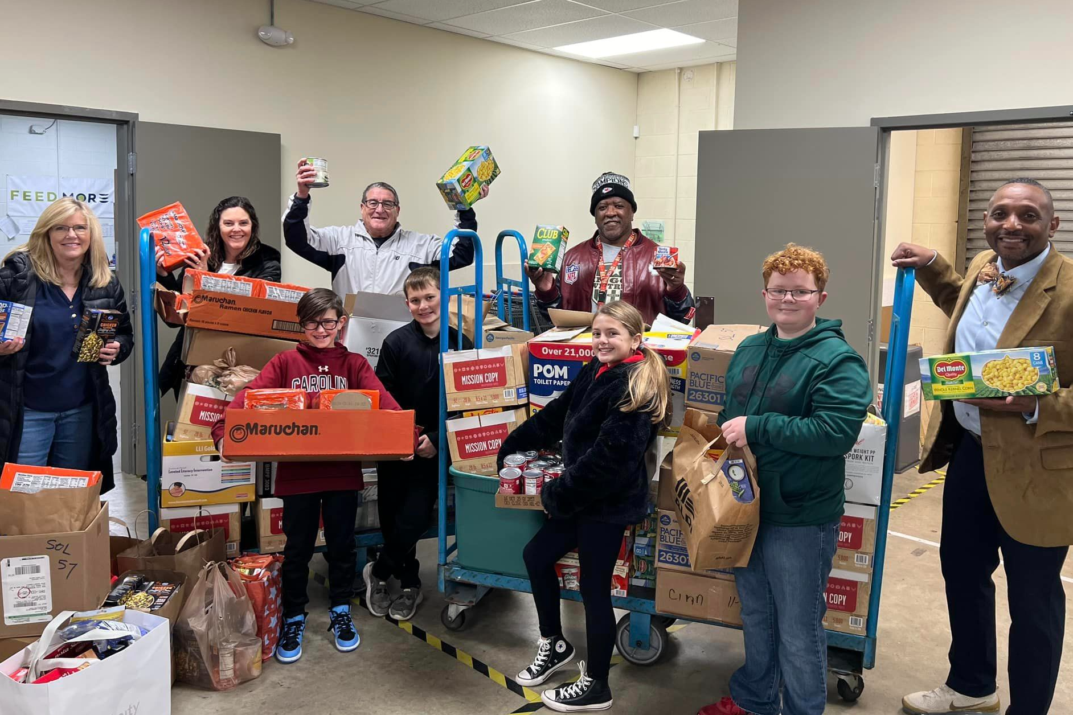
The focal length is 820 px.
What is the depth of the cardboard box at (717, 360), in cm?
267.8
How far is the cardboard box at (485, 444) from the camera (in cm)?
303.7
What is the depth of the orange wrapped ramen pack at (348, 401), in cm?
273.8
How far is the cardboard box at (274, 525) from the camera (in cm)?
332.4
